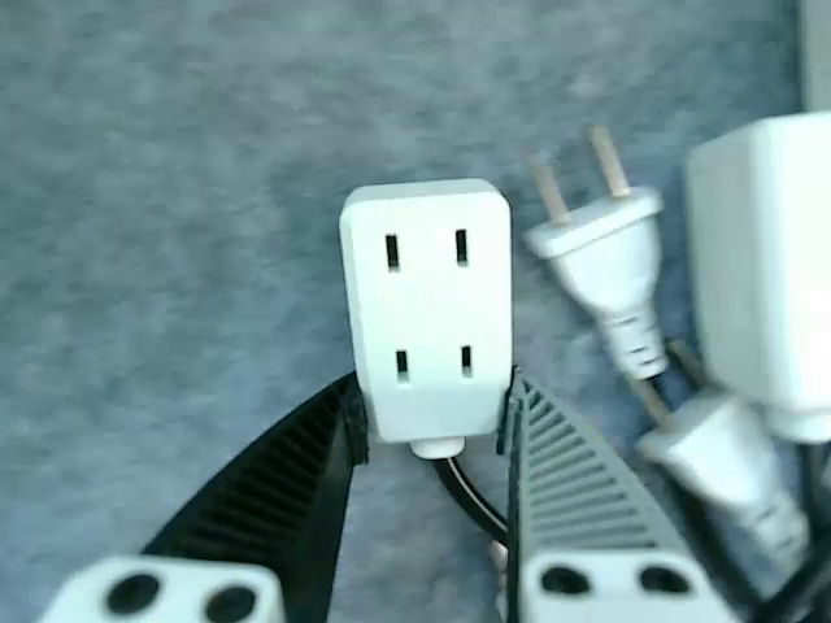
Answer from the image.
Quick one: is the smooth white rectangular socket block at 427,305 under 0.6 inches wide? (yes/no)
no

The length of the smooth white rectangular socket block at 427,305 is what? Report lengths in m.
approx. 0.06 metres

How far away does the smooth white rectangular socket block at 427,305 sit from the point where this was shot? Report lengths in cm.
approx. 12 centimetres

